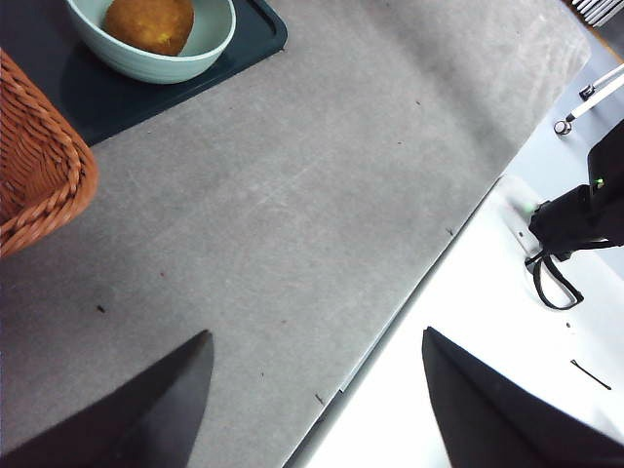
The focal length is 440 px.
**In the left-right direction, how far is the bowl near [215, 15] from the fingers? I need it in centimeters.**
8.5 centimeters to the left

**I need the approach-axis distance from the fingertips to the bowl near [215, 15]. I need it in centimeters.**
29.4 centimeters

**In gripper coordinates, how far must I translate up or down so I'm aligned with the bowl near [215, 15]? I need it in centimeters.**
11.1 centimeters up

